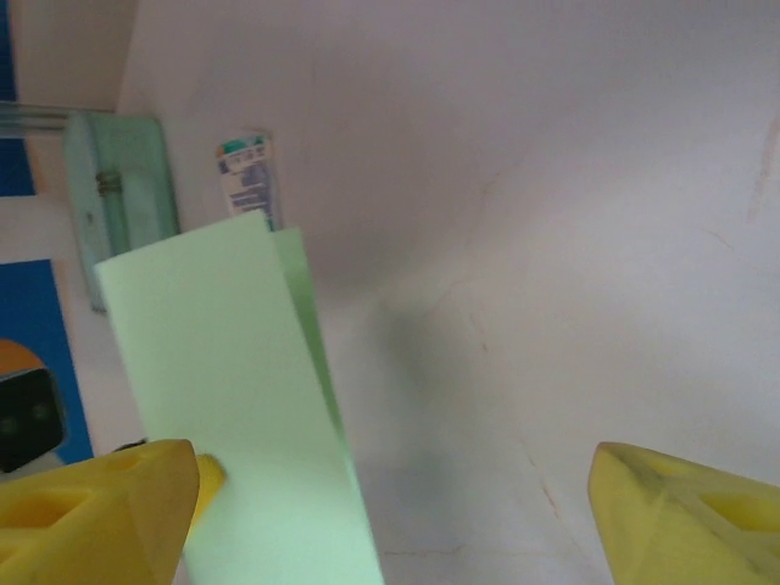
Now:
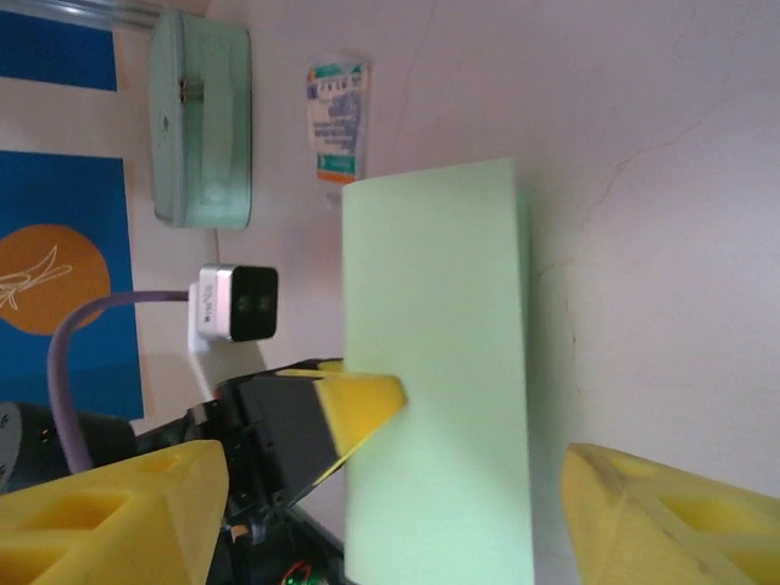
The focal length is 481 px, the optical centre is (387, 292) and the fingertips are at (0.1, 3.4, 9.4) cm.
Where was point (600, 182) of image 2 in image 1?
[472, 207]
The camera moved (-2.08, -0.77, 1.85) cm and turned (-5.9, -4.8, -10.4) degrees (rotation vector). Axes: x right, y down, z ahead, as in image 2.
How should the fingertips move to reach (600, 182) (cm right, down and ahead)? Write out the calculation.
In image 1: (472, 207)
Lens distortion: small
Without the rotation = (472, 207) rotated by (5.9, 4.8, 10.4) degrees = (536, 174)
Shift in x = 536 - 600 = -64 px
Pixels from centre = 536 - 387 = 149 px
Depth = (focal length × move right - pixels from centre × move ahead) / shift = (481 × (-2.08) - 149 × 1.85) / (-64) = (-1000.48 - 275.65) / (-64) = -1276.13 / (-64) = 19.9 cm
Right of the camera = (x - centre x) × depth / focal length = (600 - 387) × 19.9 / 481 = 8.8 cm
Down from the camera = (y - centre y) × depth / focal length = (182 - 292) × 19.9 / 481 = -4.6 cm
Offset = (right, down, depth) - fingertips = (8.8, -4.6, 19.9) - (0.1, 3.4, 9.4) = (8.7, -8.0, 10.5) cm
If I closed now, would that point be between the fingertips? no
